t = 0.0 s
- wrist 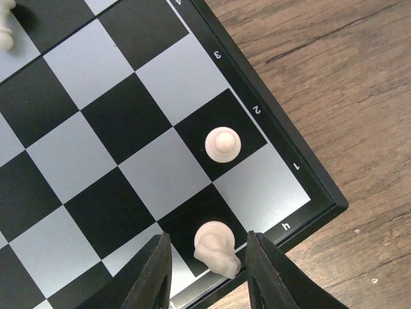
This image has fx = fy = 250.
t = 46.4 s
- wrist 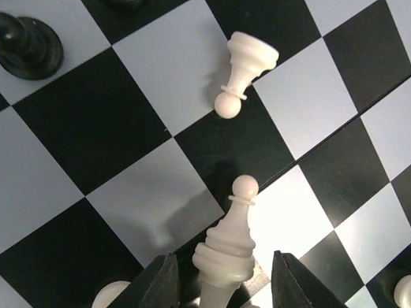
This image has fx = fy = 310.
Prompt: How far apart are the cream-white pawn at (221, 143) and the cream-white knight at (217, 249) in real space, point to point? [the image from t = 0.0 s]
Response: 40 mm

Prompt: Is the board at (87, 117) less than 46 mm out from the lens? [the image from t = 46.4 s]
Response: no

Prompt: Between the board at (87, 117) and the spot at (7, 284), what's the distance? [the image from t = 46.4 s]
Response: 53 mm

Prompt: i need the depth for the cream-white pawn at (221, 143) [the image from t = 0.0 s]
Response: 94 mm

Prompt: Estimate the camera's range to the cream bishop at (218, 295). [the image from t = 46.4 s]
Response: 90 mm

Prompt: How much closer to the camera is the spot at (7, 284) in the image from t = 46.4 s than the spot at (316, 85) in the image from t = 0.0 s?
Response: 42 mm

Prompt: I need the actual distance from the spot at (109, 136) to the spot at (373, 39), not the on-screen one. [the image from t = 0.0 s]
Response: 146 mm

